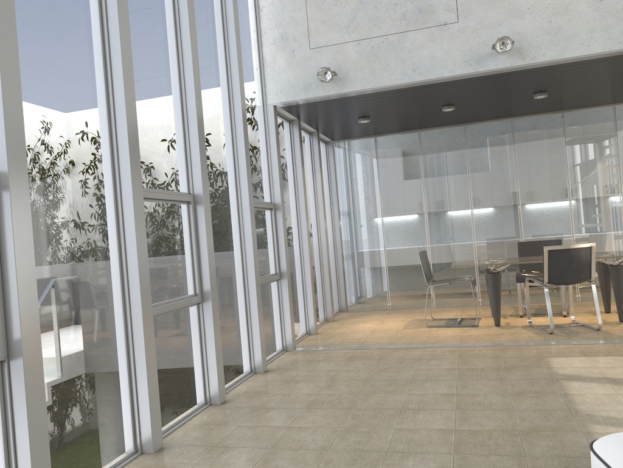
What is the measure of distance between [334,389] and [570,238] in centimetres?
495

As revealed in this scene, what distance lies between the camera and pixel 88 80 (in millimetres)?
3111

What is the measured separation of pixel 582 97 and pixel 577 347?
346cm

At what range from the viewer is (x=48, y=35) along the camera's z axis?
283 centimetres

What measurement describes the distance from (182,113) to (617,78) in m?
4.86

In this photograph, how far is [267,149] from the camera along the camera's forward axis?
590cm

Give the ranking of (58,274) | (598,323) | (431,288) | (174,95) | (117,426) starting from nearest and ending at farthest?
1. (58,274)
2. (117,426)
3. (174,95)
4. (598,323)
5. (431,288)

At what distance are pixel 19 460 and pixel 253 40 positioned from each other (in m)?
4.63

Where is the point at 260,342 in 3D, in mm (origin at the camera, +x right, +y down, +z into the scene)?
(-476, 999, 4992)

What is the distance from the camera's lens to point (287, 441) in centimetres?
326

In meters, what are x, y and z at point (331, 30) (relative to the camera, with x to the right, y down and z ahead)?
(0.22, -2.15, 5.69)

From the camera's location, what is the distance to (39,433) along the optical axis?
2416mm

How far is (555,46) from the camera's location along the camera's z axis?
5.11 meters

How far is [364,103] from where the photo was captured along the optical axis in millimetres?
6188

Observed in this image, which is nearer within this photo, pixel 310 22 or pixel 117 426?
pixel 117 426

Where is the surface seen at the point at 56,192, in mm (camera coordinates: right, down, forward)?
(-1322, -216, 2794)

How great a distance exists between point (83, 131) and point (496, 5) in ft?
13.6

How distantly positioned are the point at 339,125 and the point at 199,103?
3428mm

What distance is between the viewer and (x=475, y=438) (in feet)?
10.1

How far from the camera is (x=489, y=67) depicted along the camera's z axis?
5.27 metres

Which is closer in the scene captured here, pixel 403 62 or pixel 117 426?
pixel 117 426

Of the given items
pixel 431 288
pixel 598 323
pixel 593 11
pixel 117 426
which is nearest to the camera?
pixel 117 426
